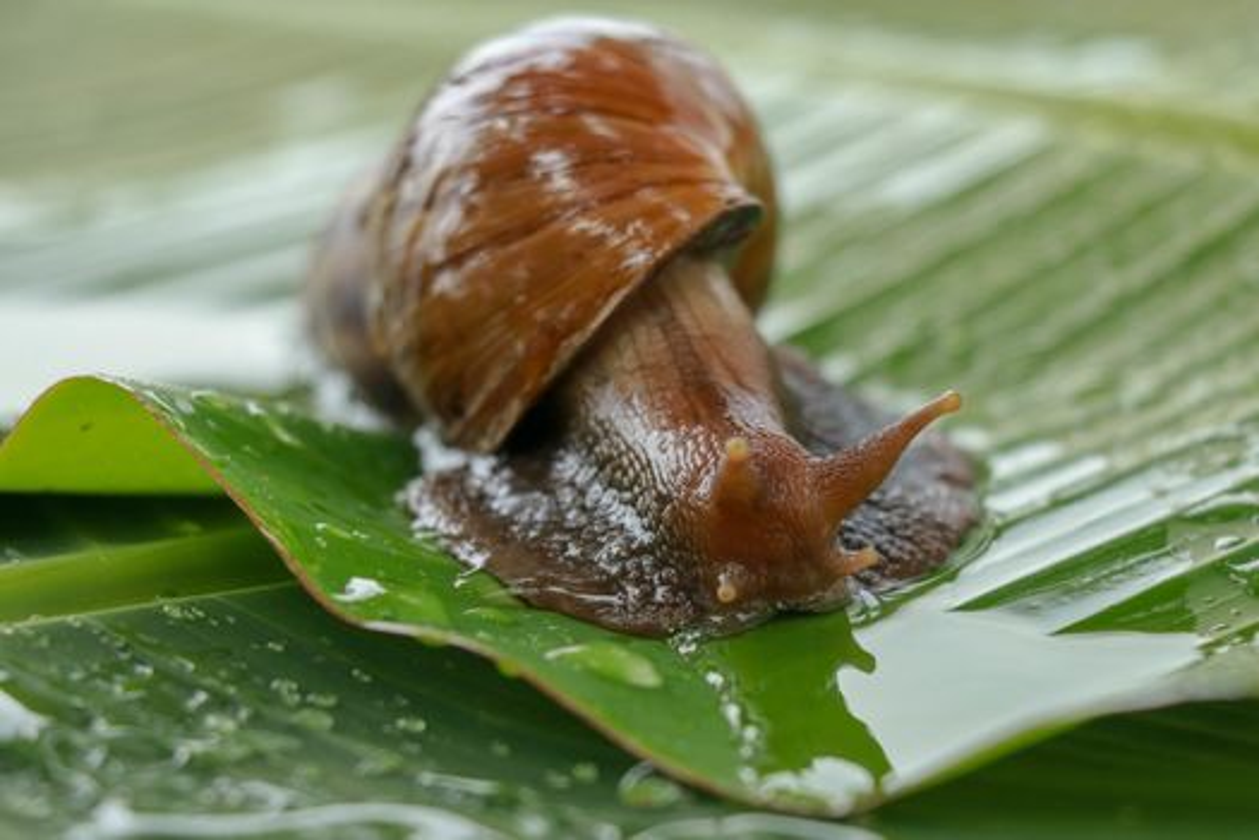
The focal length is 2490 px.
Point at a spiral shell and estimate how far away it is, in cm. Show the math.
Position in the image: (538, 217)
Opposite edges: (341, 361), (725, 78)
Size in the image = √((725 - 341)² + (361 - 78)²) = 477 px
Real size ≈ 4.7 cm
Depth = focal length · real size / size in the image = 2490 · 4.7 / 477 = 24.5 cm
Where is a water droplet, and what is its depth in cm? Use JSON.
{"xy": [610, 663], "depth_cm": 20.4}
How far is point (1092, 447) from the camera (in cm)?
24.9
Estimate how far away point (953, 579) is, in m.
0.220
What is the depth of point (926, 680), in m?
0.202
